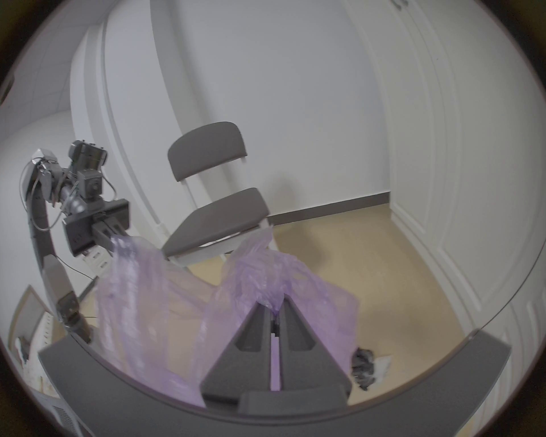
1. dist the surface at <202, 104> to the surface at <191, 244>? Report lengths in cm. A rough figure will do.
about 98 centimeters
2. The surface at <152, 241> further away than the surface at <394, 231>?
yep
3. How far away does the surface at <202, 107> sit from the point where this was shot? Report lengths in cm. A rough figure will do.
about 81 centimeters
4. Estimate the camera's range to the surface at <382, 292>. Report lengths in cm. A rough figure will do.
about 47 centimeters
